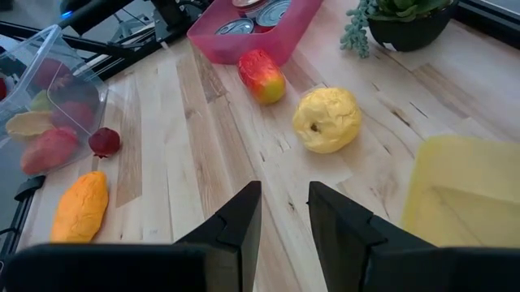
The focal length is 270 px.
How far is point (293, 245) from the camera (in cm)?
26.0
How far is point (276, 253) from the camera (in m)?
0.262
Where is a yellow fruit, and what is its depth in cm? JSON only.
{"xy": [327, 114], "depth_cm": 26.2}
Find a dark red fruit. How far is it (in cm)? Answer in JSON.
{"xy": [103, 140], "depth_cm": 43.7}
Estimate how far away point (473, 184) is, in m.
0.227
